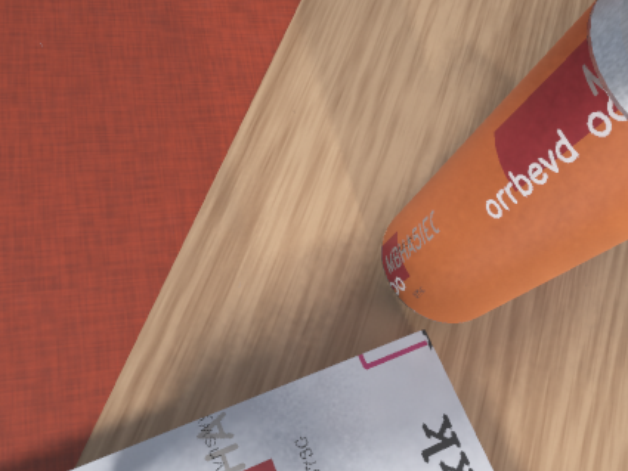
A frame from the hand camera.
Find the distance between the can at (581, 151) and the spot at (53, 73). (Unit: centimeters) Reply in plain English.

The straight-line distance between the can at (581, 151) and the spot at (53, 73) is 20.4 centimeters.

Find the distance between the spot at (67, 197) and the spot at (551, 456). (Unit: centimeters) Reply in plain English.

The straight-line distance between the spot at (67, 197) and the spot at (551, 456) is 21.3 centimeters.

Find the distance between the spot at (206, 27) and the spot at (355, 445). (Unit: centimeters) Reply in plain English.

The straight-line distance between the spot at (206, 27) and the spot at (355, 445) is 19.2 centimeters.

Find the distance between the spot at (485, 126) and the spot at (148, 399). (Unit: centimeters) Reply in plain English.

The straight-line distance between the spot at (485, 126) and the spot at (148, 399) is 14.2 centimeters.

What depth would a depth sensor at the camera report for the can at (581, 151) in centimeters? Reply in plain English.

The can at (581, 151) has a depth from the camera of 14.6 centimeters.

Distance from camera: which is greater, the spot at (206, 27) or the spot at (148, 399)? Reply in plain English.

Between the spot at (206, 27) and the spot at (148, 399), the more distant from the lens is the spot at (206, 27).

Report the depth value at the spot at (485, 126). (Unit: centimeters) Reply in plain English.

The z-distance from the camera to the spot at (485, 126) is 18.3 centimeters.

